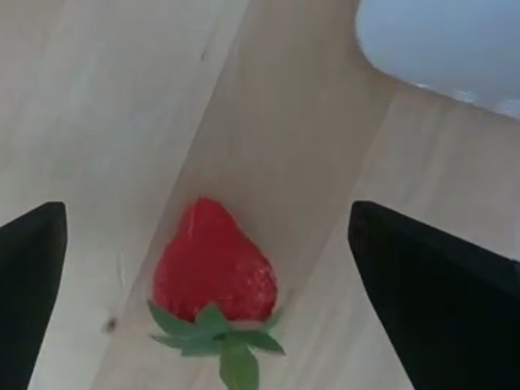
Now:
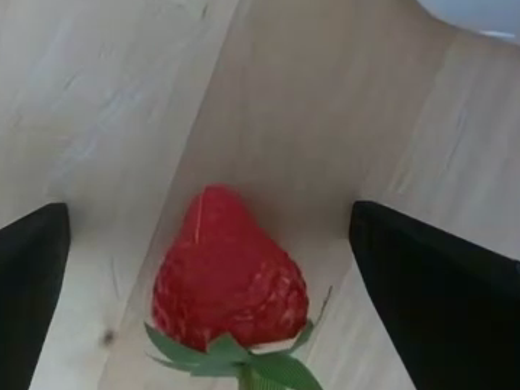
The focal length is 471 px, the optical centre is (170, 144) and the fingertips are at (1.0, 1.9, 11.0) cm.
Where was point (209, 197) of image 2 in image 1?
[200, 207]
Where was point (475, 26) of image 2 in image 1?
[412, 80]
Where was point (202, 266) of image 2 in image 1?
[193, 254]
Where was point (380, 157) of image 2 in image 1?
[337, 178]
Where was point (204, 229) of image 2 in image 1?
[196, 232]
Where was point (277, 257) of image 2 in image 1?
[254, 254]
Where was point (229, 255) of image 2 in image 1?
[215, 246]
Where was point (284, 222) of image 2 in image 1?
[260, 227]
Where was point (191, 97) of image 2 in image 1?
[190, 123]
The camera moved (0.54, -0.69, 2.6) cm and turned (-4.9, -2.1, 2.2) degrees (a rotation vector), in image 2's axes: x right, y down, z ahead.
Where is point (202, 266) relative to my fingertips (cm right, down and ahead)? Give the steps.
Match in image 1: (193, 254)
Lens distortion: small
Corrected for the turn = (193, 254) rotated by (4.9, 2.1, -2.2) degrees = (213, 211)
Disparity in y = 211 − 266 = -55 px
Pixels from centre = 211 − 144 = 67 px
Depth = (focal length × move down − pixels from centre × move ahead) / disparity = (471 × (-0.69) − 67 × 2.6) / (-55) = (-324.99 − 174.2) / (-55) = -499.19 / (-55) = 9.1 cm
Right of the camera = (x − centre x) × depth / focal length = (202 − 170) × 9.1 / 471 = 0.6 cm
Down from the camera = (y − centre y) × depth / focal length = (266 − 144) × 9.1 / 471 = 2.4 cm
From the fingertips = (right, down, depth) − fingertips = (0.6, 2.4, 9.1) − (1.0, 1.9, 11.0) = (-0.4, 0.5, -1.9) cm
If I closed now, would that point be between the fingertips? yes
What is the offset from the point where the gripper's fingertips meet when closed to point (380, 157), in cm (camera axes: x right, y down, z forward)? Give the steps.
Match in image 1: (337, 178)
Lens distortion: small
Corrected for the turn = (337, 178) rotated by (4.9, 2.1, -2.2) degrees = (357, 131)
Disparity in y = 131 − 157 = -26 px
Pixels from centre = 131 − 144 = -13 px
Depth = (focal length × move down − pixels from centre × move ahead) / disparity = (471 × (-0.69) − (-13) × 2.6) / (-26) = (-324.99 − (-33.8)) / (-26) = -291.19 / (-26) = 11.2 cm
Right of the camera = (x − centre x) × depth / focal length = (380 − 170) × 11.2 / 471 = 5.0 cm
Down from the camera = (y − centre y) × depth / focal length = (157 − 144) × 11.2 / 471 = 0.3 cm
From the fingertips = (right, down, depth) − fingertips = (5.0, 0.3, 11.2) − (1.0, 1.9, 11.0) = (4.0, -1.6, 0.2) cm
If I closed now, would that point be between the fingertips? maybe
